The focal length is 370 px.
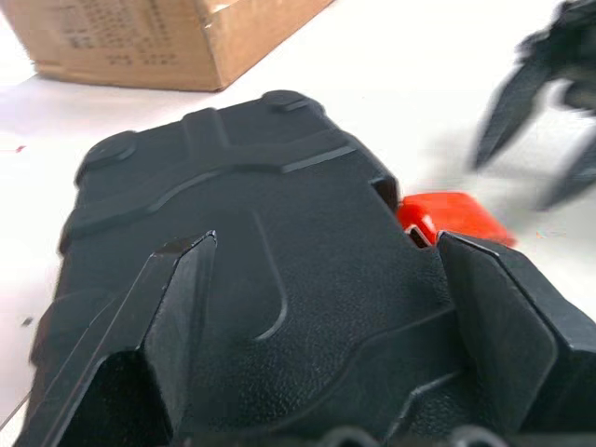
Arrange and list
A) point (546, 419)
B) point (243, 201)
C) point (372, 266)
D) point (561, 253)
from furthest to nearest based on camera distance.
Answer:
1. point (561, 253)
2. point (243, 201)
3. point (372, 266)
4. point (546, 419)

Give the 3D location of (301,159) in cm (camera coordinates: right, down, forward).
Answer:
(0.1, -2.7, 15.0)

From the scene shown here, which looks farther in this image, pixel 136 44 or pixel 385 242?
pixel 136 44

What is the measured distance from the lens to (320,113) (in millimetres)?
186

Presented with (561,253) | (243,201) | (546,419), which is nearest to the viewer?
(546,419)

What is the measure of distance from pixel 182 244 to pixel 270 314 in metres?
0.031

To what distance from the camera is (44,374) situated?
0.096m

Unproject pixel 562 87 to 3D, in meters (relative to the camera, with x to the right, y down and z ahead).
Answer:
(0.136, -0.073, 0.190)

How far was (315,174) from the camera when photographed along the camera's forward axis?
0.476 feet

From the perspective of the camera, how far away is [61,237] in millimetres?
140

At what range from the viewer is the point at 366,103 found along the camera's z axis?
1.007 ft

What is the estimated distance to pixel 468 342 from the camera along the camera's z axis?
8.7 centimetres

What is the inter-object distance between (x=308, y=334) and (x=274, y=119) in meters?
0.119

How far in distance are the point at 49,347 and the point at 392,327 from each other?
94 millimetres

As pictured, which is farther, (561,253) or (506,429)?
(561,253)

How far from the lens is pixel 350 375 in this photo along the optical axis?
8.6 centimetres

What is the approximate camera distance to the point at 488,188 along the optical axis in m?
0.210

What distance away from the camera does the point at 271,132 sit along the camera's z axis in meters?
0.173

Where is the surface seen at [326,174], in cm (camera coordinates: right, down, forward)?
(1.0, -2.0, 14.4)

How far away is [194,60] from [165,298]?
343mm

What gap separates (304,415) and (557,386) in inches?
1.92

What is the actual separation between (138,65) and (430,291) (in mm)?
393

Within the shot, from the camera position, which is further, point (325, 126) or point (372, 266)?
point (325, 126)
